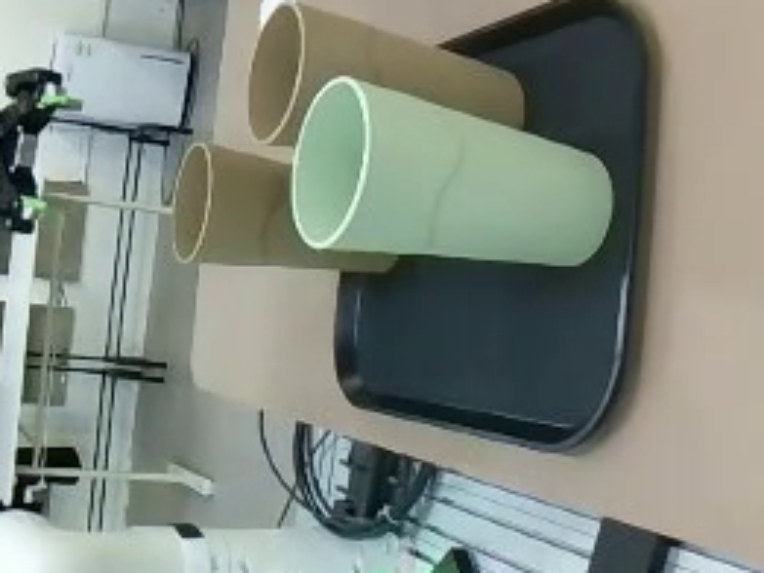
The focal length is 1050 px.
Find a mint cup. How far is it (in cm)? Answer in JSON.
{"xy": [455, 185], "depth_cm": 49.6}
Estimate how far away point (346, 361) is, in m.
0.82
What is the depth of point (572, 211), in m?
0.53
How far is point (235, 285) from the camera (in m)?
1.10
